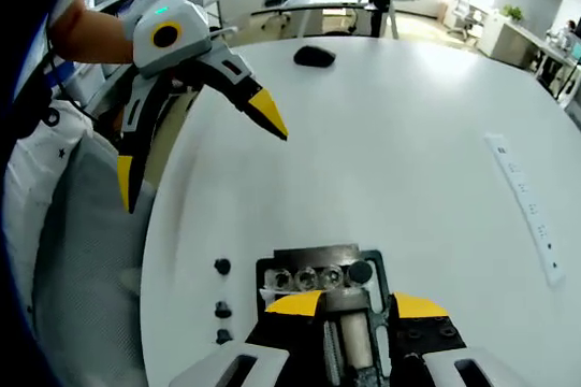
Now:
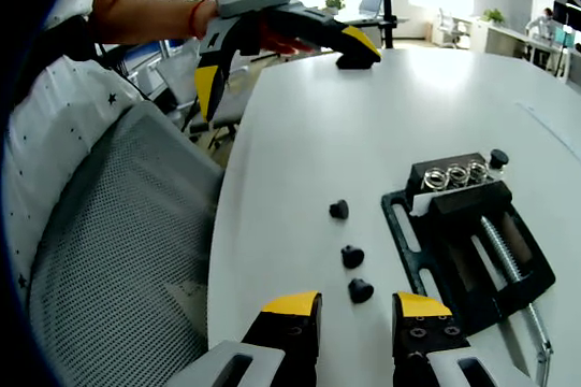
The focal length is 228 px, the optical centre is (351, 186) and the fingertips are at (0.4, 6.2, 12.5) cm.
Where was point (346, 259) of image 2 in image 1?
[217, 313]
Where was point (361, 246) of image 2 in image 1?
[230, 304]
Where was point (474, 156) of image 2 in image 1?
[345, 251]
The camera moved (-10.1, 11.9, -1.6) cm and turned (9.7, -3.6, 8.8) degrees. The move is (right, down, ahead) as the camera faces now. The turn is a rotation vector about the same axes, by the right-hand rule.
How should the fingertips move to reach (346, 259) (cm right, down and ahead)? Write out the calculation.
In image 1: (217, 313)
Lens distortion: too large to triangulate
Estimated depth ≈ 17.5 cm
Right of the camera ≈ -0.4 cm
Down from the camera ≈ 5.8 cm
Offset = (right, down, depth) - fingertips = (-0.4, 5.8, 17.5) - (0.4, 6.2, 12.5) = (-0.8, -0.4, 5.0) cm
Between the fingers? no
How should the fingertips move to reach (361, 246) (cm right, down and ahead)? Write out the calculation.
In image 1: (230, 304)
Lens distortion: too large to triangulate
Estimated depth ≈ 19.4 cm
Right of the camera = (x - centre x) × depth / focal length = (361 - 351) × 19.4 / 228 = 0.9 cm
Down from the camera = (y - centre y) × depth / focal length = (246 - 186) × 19.4 / 228 = 5.1 cm
Offset = (right, down, depth) - fingertips = (0.9, 5.1, 19.4) - (0.4, 6.2, 12.5) = (0.5, -1.1, 6.9) cm
Between the fingers? no
